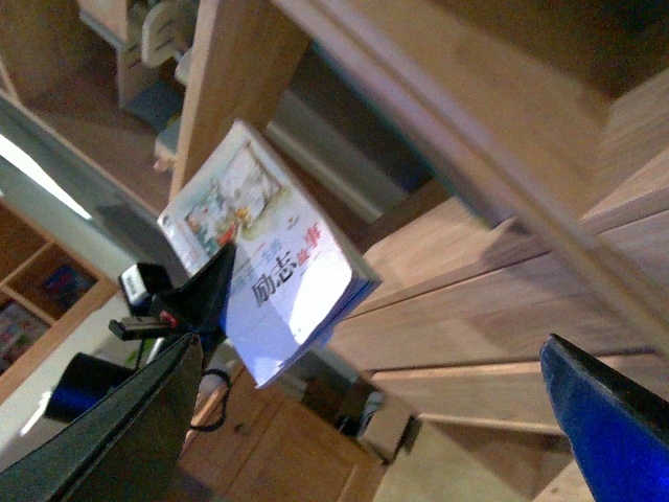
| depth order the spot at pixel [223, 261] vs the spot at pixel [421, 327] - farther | the spot at pixel [421, 327] |
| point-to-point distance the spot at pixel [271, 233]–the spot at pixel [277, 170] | 0.052 metres |
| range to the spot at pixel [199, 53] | 0.389 metres |
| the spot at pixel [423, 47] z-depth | 0.292 metres |
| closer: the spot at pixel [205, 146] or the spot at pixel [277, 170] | the spot at pixel [277, 170] |
